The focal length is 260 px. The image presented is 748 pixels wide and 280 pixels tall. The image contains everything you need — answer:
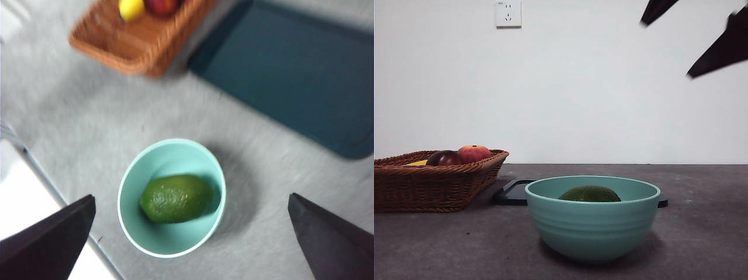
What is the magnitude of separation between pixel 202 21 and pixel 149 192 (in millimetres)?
287

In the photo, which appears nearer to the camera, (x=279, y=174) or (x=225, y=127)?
(x=279, y=174)

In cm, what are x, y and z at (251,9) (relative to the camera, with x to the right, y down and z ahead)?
(8.9, -19.5, 39.5)

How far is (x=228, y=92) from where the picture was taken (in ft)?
1.154

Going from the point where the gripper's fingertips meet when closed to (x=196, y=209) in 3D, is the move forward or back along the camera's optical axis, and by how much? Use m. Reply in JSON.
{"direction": "forward", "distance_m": 0.148}

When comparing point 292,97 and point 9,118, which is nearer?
point 292,97

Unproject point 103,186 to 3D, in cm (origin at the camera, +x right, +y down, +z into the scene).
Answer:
(-12.3, 6.6, 36.9)

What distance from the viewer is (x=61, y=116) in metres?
0.453

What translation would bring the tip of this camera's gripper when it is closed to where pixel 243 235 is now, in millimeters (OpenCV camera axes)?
(54, 74, 160)

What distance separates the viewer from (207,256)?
0.288 m

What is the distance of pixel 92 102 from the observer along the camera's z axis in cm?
44.0

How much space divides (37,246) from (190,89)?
32.0 cm

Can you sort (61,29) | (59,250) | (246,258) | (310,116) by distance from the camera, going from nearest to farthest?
(59,250) < (246,258) < (310,116) < (61,29)

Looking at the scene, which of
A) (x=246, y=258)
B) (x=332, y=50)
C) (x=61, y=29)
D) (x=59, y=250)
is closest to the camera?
(x=59, y=250)

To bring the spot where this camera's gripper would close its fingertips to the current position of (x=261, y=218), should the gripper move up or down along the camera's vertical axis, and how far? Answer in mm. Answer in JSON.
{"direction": "down", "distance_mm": 56}

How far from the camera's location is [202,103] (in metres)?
0.365

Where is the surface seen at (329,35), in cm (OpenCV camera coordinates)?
(17.4, -13.1, 33.4)

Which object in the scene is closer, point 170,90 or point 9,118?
point 170,90

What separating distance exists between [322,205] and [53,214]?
9.91 inches

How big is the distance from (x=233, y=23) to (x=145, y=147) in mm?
226

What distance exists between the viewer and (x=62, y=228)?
9.6cm

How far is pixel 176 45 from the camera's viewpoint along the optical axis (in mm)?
394

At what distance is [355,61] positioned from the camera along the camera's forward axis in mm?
309

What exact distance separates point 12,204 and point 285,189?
1.345 ft

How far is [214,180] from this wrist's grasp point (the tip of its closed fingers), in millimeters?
177

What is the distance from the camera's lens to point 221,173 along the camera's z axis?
25.2 cm

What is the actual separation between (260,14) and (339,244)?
373 millimetres
